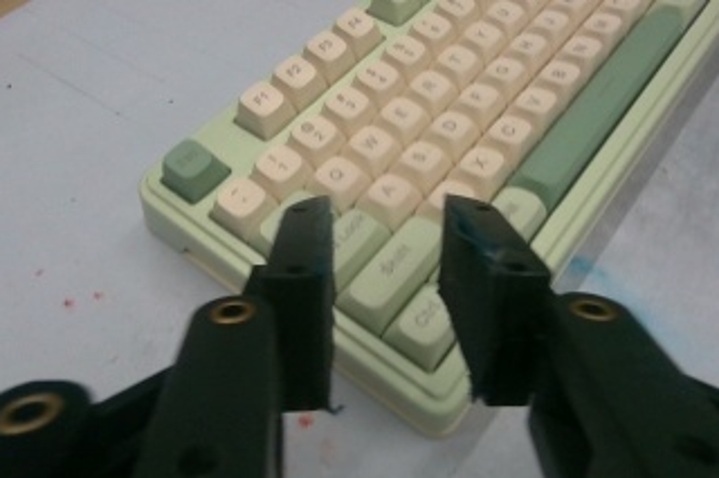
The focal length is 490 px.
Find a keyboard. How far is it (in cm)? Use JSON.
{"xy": [495, 102], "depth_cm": 18.4}
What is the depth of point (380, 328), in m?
0.146
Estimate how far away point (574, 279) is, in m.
0.175
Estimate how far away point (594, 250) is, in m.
0.180
